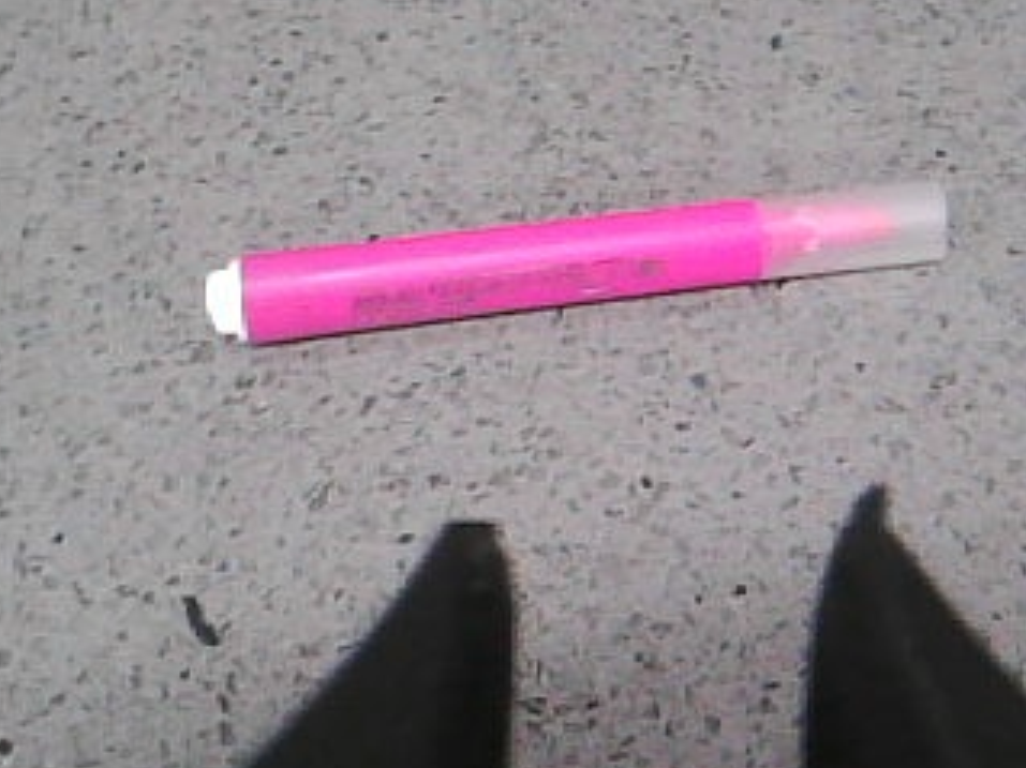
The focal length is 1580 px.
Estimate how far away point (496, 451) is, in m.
0.28
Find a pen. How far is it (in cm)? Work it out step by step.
Location: (323, 290)
Edge pixels: (206, 305), (944, 218)
Size in the image = √((944 − 206)² + (305 − 218)²) = 743 px
Actual size ≈ 13.2 cm
Distance from the camera = focal length × actual size / size in the image = 1580 × 13.2 / 743 = 28.1 cm
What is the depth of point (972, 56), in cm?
32.8
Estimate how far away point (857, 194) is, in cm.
29.3
